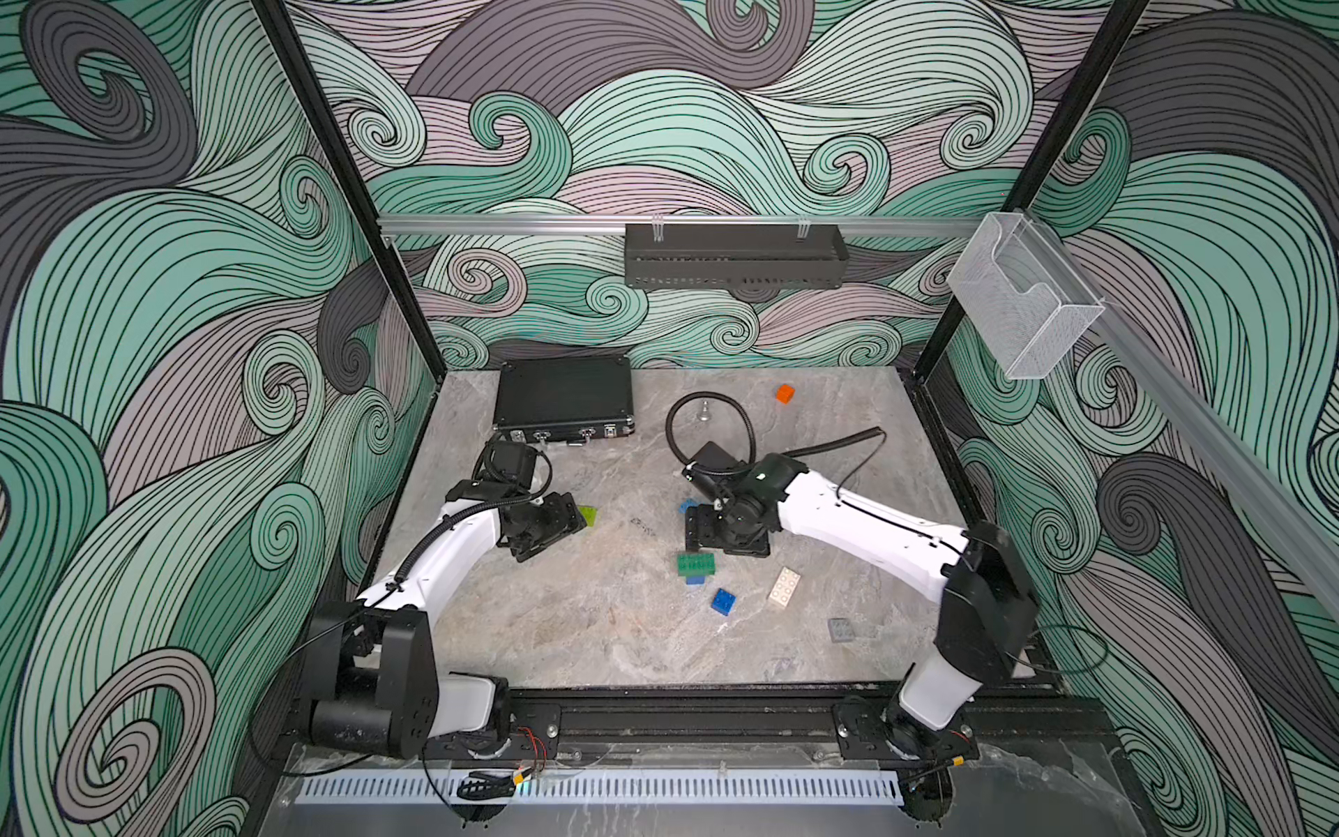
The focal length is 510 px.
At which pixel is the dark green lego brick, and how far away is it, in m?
(688, 565), 0.866 m
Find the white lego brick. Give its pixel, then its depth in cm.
(786, 582), 88.4 cm
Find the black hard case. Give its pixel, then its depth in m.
(599, 400), 1.105 m
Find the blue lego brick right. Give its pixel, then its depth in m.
(722, 601), 0.861 m
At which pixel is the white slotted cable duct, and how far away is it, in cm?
(320, 787), 70.9 cm
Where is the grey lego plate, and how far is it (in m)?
(841, 629), 0.831 m
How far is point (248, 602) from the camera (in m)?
0.702
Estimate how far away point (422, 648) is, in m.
0.428
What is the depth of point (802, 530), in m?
0.570
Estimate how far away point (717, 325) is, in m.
1.188
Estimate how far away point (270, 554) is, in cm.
74.1
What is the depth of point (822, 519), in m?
0.539
